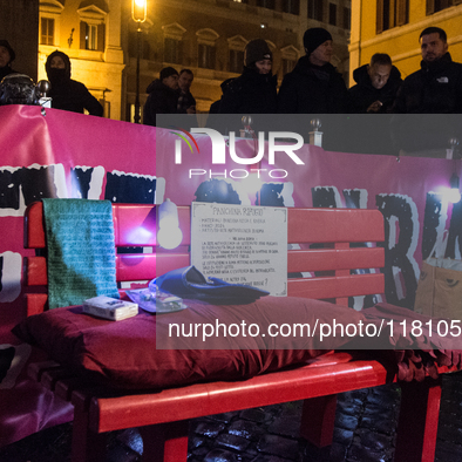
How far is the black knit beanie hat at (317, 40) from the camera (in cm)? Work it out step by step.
Edge pixels: (304, 48), (329, 32)
Real size ≈ 30.4 cm
Size in the image = √((329 − 304)² + (48 − 32)²) = 30 px
Focal length ≈ 490 px
Distance from the camera = focal length × real size ÷ size in the image = 490 × 30.4 ÷ 30 = 496.5 cm
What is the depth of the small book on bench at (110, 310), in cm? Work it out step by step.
Edge pixels: (83, 302), (137, 314)
Real size ≈ 18.7 cm
Size in the image = √((137 − 83)² + (314 − 302)²) = 55 px
Distance from the camera = focal length × real size ÷ size in the image = 490 × 18.7 ÷ 55 = 166.6 cm
